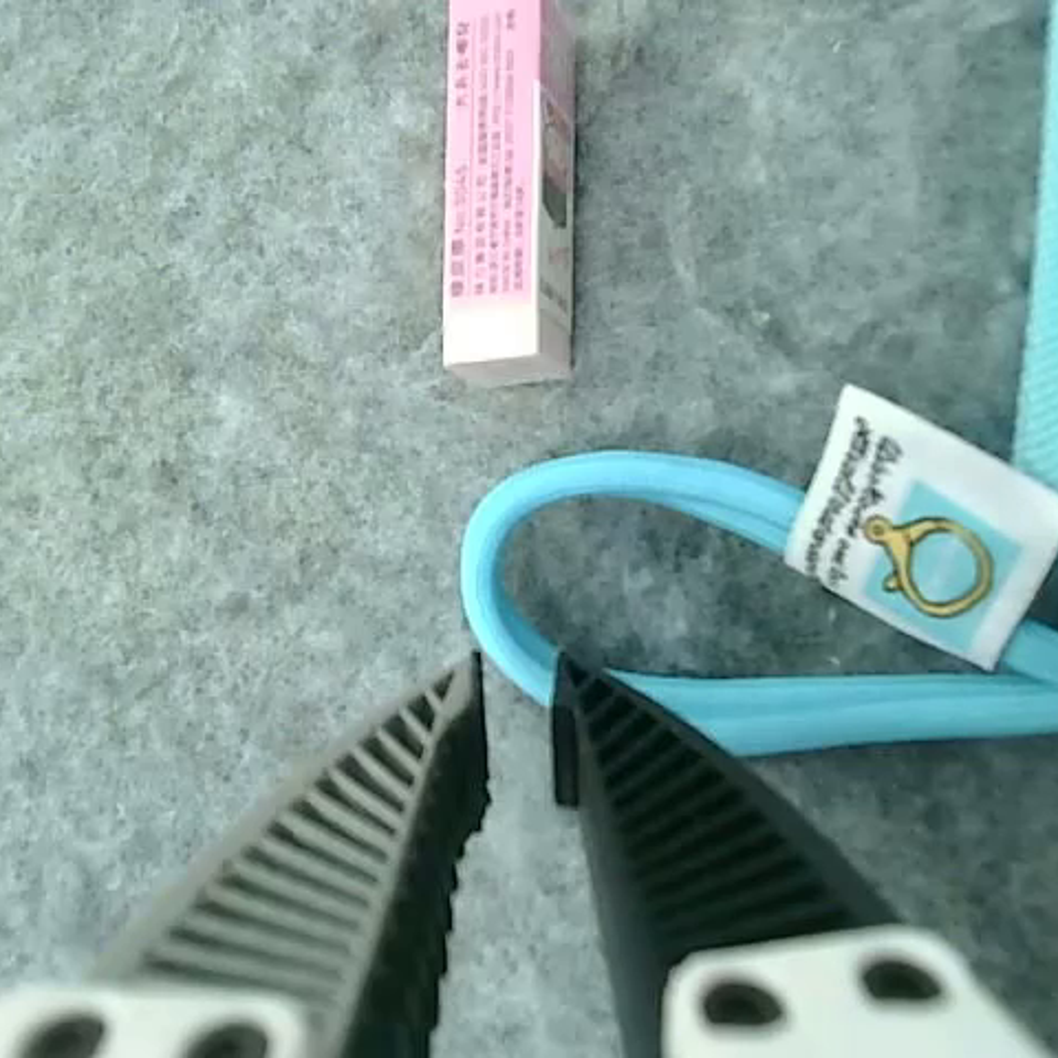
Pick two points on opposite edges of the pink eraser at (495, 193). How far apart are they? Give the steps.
Real span ~ 1.9 cm
Endpoints: (444, 193), (574, 193)
Apparent span = 574 - 444 = 130 px
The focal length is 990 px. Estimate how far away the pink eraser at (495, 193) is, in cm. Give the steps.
Depth = focal length * real span / apparent span = 990 * 1.9 / 130 = 14.5 cm
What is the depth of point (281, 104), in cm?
17.3
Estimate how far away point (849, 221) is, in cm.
13.8
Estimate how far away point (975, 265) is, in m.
0.132
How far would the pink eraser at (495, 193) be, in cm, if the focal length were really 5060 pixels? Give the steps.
Depth = focal length * real span / apparent span = 5060 * 1.9 / 130 = 74.0 cm
